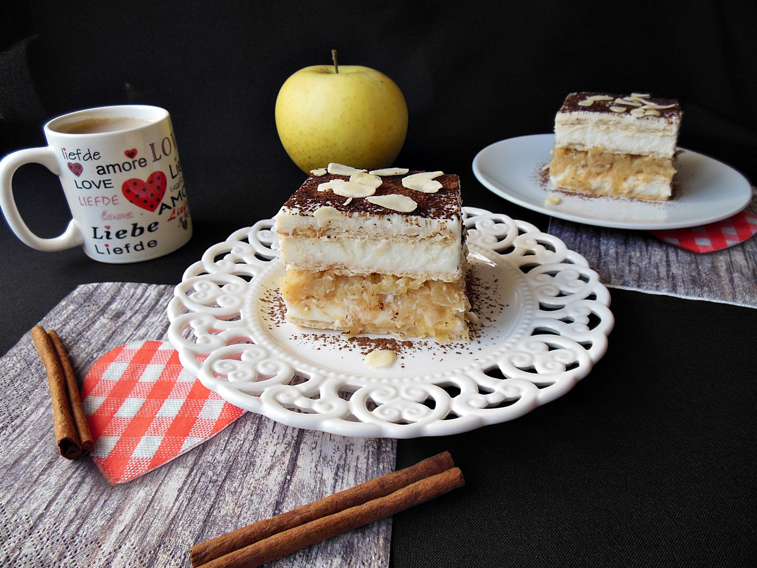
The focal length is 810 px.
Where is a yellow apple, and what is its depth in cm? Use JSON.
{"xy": [340, 117], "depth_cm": 53.2}
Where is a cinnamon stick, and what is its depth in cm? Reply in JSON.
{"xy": [57, 397], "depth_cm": 34.5}
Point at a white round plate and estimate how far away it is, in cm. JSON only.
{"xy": [426, 374], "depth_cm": 34.9}
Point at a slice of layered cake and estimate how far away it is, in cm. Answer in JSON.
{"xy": [376, 253], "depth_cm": 37.4}
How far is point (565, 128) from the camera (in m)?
0.549
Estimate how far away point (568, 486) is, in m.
0.316
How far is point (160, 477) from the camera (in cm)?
32.0
